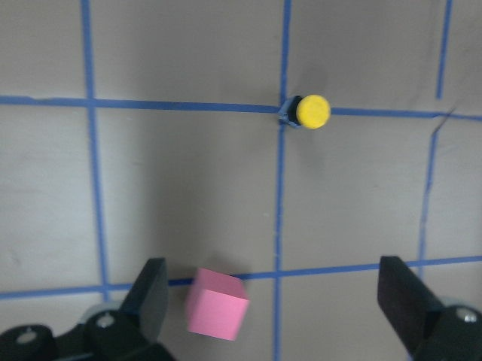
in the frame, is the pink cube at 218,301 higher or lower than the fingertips Lower
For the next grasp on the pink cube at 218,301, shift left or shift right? Left
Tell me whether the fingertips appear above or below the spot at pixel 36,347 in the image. Above
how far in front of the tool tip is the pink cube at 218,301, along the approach 246 millimetres
